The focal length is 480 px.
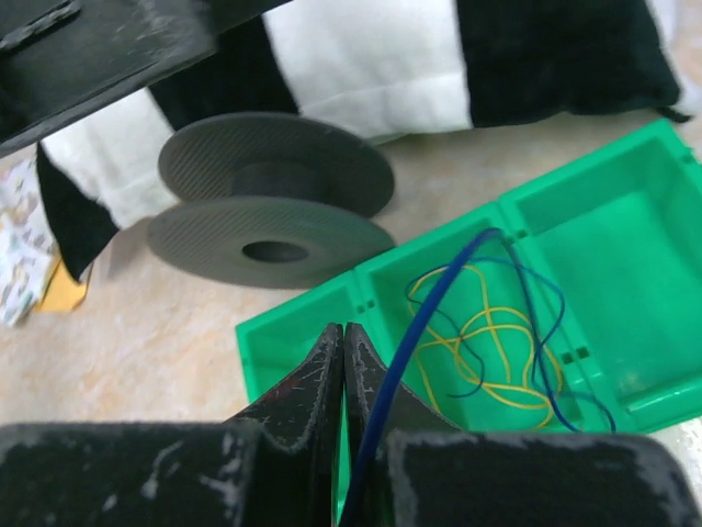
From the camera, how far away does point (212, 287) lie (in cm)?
54.9

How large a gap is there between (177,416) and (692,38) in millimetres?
611

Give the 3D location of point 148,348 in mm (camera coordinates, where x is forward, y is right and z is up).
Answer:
(564, -240, -101)

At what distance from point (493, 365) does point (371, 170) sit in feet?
0.613

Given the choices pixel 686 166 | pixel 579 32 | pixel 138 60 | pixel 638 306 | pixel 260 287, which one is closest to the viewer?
pixel 138 60

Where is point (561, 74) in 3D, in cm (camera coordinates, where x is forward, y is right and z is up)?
(33.1, 14.8, 13.3)

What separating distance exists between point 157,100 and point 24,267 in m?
0.410

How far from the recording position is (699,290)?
341 millimetres

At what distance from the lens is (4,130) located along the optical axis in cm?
14.0

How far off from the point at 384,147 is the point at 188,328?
0.301m

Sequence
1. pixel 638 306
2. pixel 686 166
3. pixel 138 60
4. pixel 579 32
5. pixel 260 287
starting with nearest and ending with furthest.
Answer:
pixel 138 60
pixel 686 166
pixel 579 32
pixel 638 306
pixel 260 287

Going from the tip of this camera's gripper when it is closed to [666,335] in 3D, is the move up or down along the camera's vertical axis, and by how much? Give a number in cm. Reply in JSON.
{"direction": "down", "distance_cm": 3.1}

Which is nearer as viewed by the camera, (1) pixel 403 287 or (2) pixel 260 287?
(1) pixel 403 287

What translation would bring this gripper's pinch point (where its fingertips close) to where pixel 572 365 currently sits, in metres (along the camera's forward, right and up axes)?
(0.144, 0.140, -0.042)

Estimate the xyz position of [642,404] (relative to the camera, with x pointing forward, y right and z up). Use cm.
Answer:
(29.6, 18.5, -9.0)

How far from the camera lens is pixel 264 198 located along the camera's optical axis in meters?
0.300

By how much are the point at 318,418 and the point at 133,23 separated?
0.111 m

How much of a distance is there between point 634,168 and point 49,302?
0.721 meters

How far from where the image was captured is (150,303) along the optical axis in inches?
23.01

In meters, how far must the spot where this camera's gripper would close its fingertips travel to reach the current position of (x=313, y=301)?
0.243

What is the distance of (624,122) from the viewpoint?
0.402 m

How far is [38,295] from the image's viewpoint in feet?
2.182

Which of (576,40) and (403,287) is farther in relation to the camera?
(403,287)

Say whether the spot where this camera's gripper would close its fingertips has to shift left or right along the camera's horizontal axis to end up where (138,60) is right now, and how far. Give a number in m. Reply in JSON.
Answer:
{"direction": "left", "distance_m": 0.055}

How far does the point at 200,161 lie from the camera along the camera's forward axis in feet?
1.233

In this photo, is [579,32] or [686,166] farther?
[579,32]

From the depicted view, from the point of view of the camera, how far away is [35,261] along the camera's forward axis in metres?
0.668
